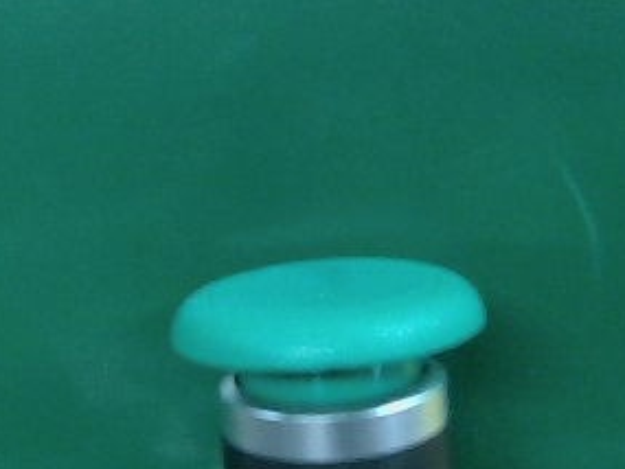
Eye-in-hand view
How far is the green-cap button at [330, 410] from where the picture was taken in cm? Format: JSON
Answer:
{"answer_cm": 12.8}
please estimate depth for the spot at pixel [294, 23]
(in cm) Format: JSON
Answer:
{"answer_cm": 14.3}
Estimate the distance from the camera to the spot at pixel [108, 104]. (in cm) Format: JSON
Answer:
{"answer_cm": 14.4}
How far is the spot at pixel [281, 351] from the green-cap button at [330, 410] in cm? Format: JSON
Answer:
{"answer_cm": 1.0}
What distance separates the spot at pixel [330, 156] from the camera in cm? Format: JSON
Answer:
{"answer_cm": 14.6}
